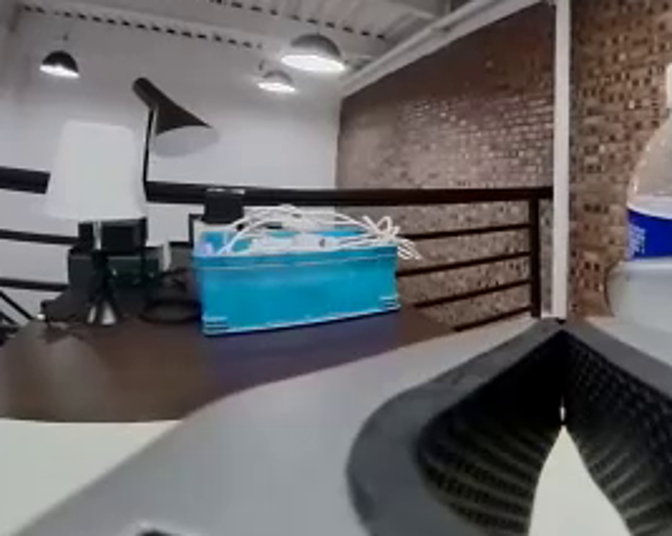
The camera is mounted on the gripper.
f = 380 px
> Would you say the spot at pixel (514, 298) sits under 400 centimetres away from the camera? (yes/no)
yes
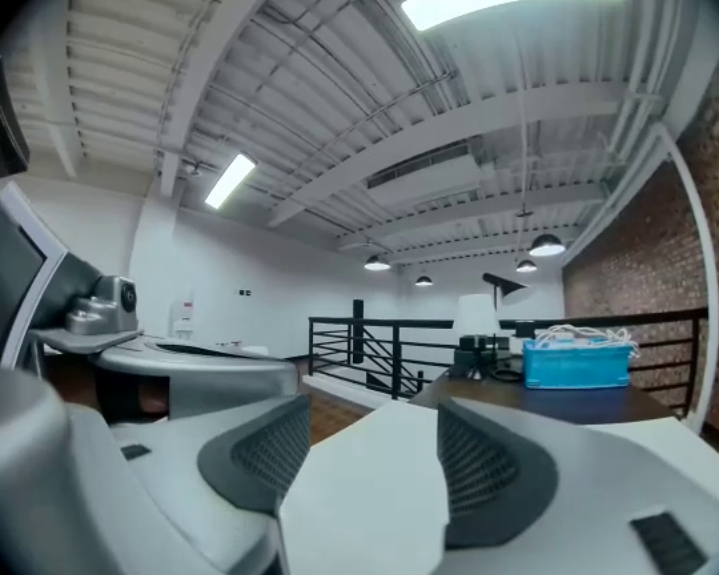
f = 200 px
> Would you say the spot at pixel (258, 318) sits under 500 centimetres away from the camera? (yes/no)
yes
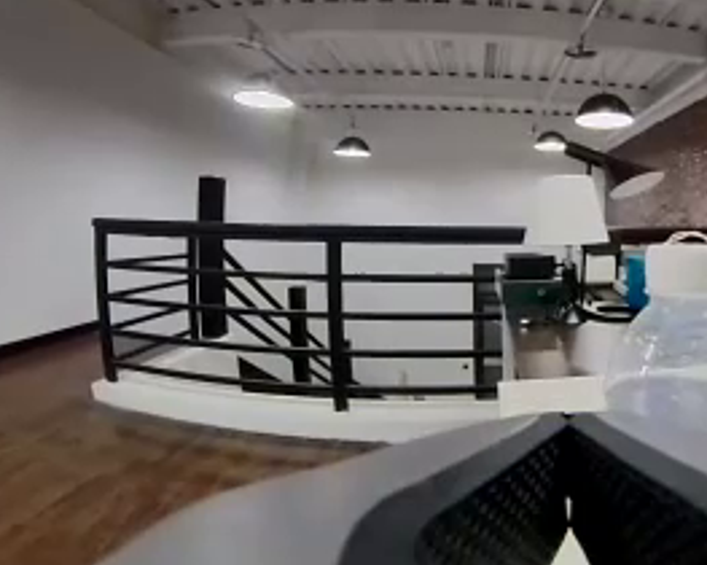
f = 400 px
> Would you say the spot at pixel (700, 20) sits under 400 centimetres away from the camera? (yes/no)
yes
